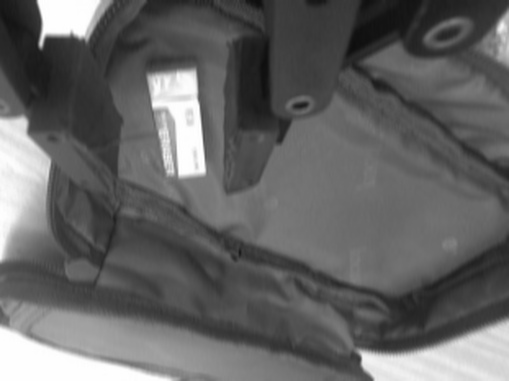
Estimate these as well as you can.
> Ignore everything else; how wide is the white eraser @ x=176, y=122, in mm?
17 mm
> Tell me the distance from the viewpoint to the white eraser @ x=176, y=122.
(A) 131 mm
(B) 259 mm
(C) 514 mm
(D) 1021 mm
A
